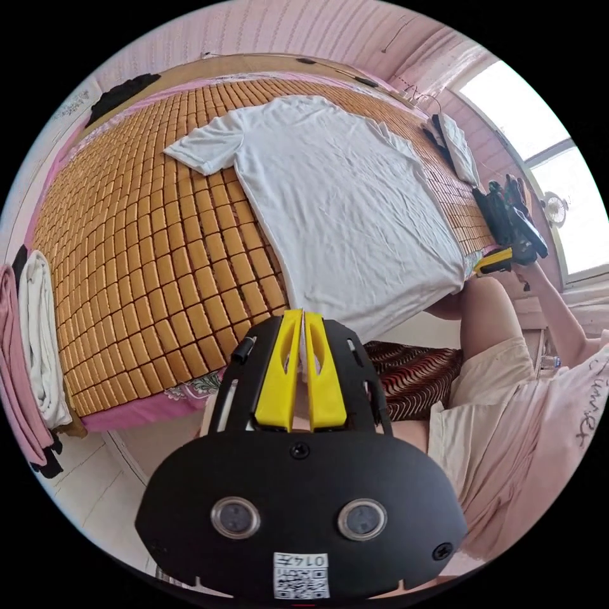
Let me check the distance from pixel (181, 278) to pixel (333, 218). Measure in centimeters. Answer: Around 23.1 centimeters
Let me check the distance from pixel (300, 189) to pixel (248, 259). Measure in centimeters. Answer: Around 14.2 centimeters
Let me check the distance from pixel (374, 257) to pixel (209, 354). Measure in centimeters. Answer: Around 27.0 centimeters
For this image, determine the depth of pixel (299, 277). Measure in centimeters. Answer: Around 22.8 centimeters
